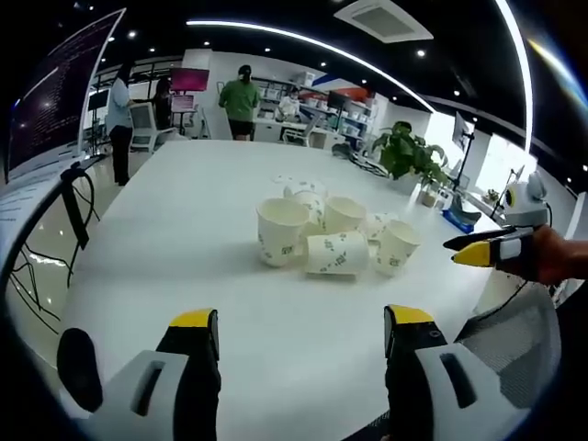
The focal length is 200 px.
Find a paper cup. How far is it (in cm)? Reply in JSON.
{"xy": [282, 238], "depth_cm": 24.9}
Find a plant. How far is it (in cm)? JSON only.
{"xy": [407, 153], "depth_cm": 69.8}
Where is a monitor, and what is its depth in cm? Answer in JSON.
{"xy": [190, 80], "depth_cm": 196.3}
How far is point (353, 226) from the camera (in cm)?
30.2
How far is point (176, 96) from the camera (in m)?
1.933
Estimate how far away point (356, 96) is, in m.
4.563
